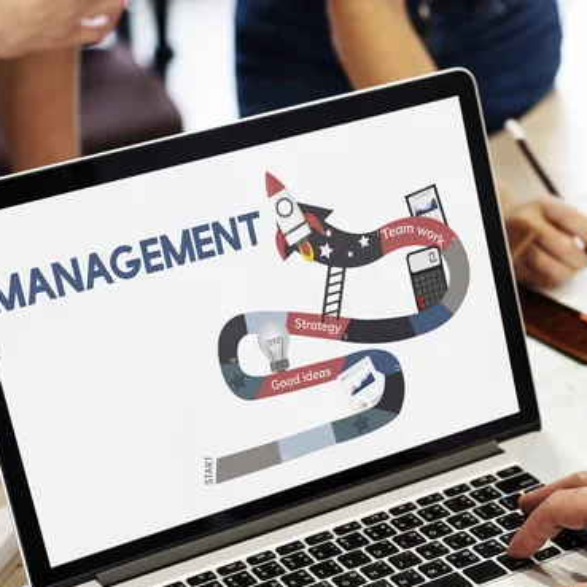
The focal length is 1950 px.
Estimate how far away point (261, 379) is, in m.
1.147
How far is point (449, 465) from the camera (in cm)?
120.2
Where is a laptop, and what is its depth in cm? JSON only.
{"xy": [279, 420], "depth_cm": 115.2}
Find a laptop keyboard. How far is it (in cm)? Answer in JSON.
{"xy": [344, 576], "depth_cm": 110.3}
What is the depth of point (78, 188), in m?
1.095
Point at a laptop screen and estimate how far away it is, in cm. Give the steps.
Location: (241, 322)
Edge pixels: (7, 403), (484, 241)
Size in pixels = sqrt((484 - 7)^2 + (403 - 241)^2) = 504 px
True size ≈ 29.5 cm
Depth = focal length * true size / size in pixels = 1950 * 29.5 / 504 = 114.1 cm
